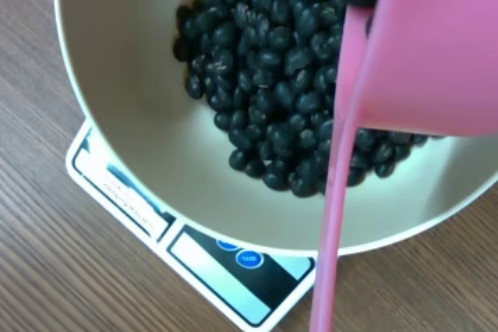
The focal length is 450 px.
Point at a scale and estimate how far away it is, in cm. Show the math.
Position in the image: (253, 283)
Endpoints: (66, 164), (294, 305)
Apparent span = sqrt((294 - 66)**2 + (305 - 164)**2) = 268 px
Actual span ~ 15.1 cm
Distance from the camera = focal length * actual span / apparent span = 450 * 15.1 / 268 = 25.4 cm
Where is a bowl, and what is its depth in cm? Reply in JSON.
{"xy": [116, 6], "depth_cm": 17.1}
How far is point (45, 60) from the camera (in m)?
0.264
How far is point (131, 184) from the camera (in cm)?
24.8
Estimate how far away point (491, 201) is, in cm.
23.7
